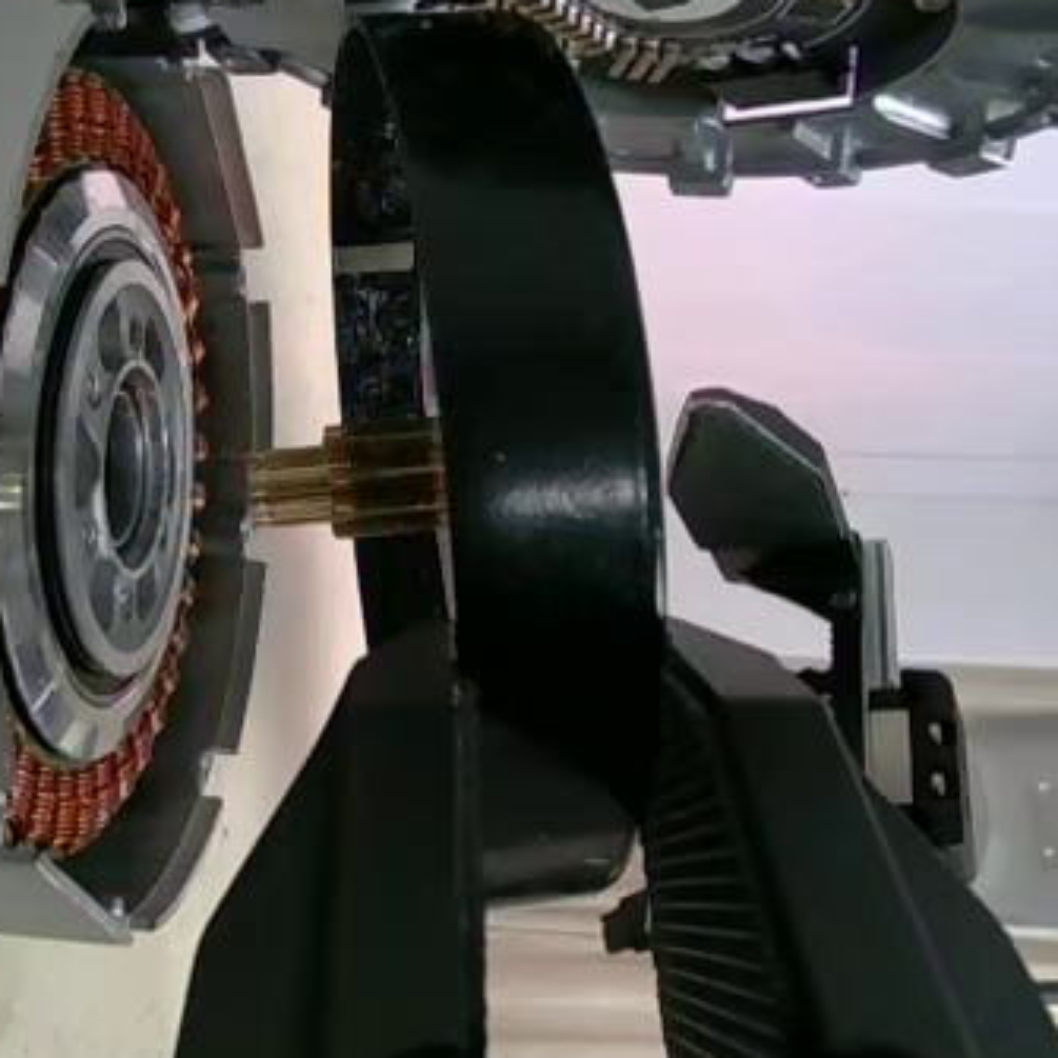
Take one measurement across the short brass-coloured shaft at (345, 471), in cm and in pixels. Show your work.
True span ~ 1.2 cm
Edge pixels: (342, 426), (351, 536)
Apparent span = sqrt((351 - 342)**2 + (536 - 426)**2) = 110 px
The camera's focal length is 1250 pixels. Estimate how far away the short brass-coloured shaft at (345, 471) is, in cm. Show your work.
Distance from the camera = focal length * true span / apparent span = 1250 * 1.2 / 110 = 13.6 cm
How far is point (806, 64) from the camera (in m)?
0.138
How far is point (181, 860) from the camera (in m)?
0.159
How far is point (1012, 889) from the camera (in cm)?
24.0
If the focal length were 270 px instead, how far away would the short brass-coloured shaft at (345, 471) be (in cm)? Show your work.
Distance from the camera = focal length * true span / apparent span = 270 * 1.2 / 110 = 2.9 cm
